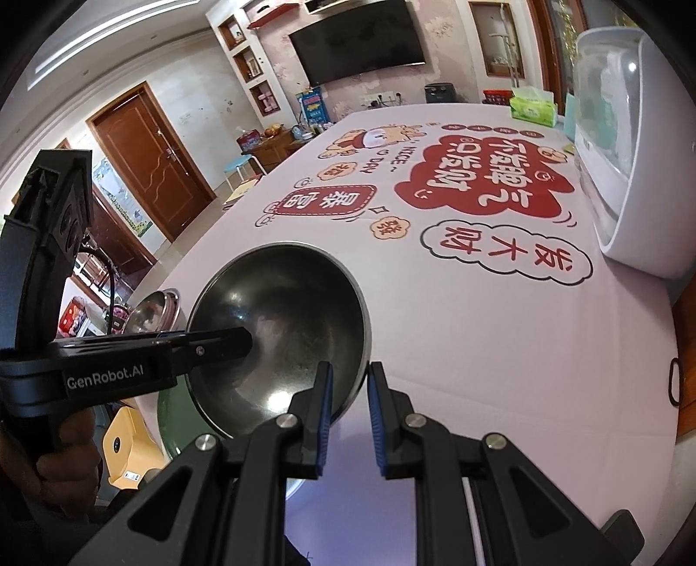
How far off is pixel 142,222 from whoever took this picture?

238.0 cm.

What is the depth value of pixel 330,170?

54.0 cm.

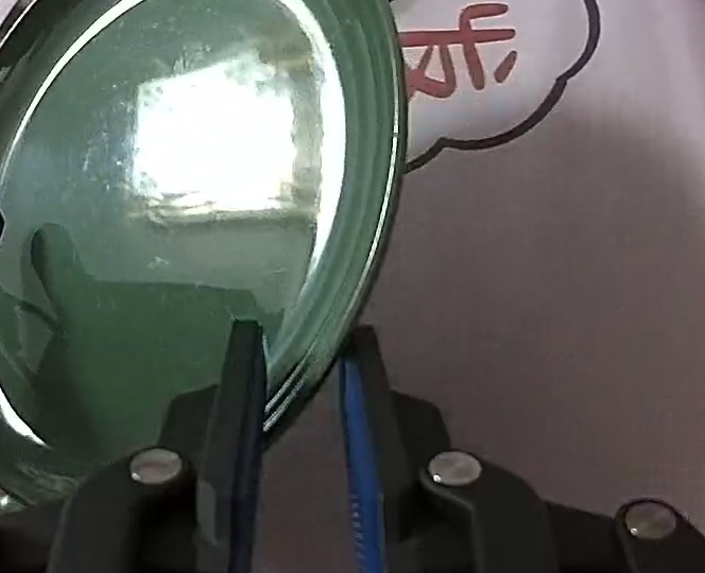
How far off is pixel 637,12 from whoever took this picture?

18.0 cm.

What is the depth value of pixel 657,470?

15.4 cm.

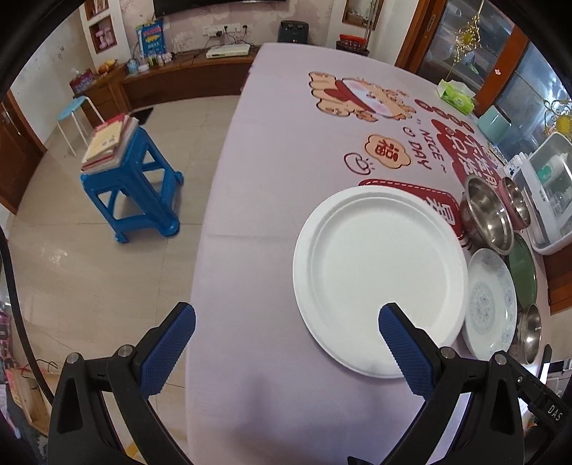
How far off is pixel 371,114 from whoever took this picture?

36.7 cm.

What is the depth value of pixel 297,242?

23.1 cm.

